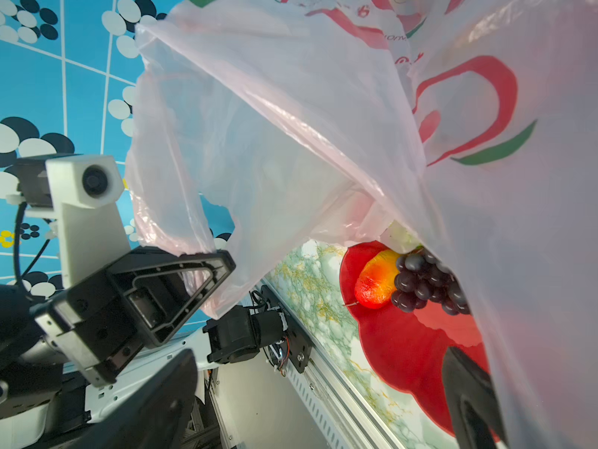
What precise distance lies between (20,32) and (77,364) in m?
0.524

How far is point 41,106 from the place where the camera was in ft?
1.494

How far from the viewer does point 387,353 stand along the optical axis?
298 mm

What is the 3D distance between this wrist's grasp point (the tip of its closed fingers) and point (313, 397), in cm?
41.8

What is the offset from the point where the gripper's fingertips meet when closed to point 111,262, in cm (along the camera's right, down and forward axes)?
(-13.8, -2.4, 8.9)

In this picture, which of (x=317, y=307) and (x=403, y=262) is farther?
(x=317, y=307)

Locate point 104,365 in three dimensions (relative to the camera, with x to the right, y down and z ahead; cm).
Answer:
(-12.9, 8.7, 17.6)

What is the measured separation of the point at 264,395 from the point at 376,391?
13.06 inches

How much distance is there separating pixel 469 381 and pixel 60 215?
0.227 meters

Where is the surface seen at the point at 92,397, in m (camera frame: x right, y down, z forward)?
(-0.328, 0.257, 0.426)

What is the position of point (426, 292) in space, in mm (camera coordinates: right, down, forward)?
(119, 59, 227)

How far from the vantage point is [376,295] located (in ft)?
0.947

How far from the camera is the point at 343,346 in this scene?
0.388 m

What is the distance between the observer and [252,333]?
480 mm

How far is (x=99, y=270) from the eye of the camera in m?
0.177

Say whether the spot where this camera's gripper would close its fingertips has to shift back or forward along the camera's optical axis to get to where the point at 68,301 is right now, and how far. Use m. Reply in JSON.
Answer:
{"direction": "forward", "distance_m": 0.062}

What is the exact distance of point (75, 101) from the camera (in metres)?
0.473

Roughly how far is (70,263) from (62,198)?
0.039m

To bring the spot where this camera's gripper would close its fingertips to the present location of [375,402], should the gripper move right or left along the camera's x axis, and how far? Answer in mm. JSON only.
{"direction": "right", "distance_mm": 100}

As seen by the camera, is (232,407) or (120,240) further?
(232,407)

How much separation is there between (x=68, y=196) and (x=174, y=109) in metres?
0.083

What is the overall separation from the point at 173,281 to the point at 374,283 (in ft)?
0.676

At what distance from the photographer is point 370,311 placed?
0.312 metres

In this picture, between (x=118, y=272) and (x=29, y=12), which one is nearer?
(x=118, y=272)

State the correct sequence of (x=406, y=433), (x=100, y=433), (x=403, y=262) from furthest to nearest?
(x=406, y=433), (x=403, y=262), (x=100, y=433)

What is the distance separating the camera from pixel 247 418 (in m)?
0.637

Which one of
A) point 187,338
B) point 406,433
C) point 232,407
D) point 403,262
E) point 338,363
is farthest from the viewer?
point 232,407
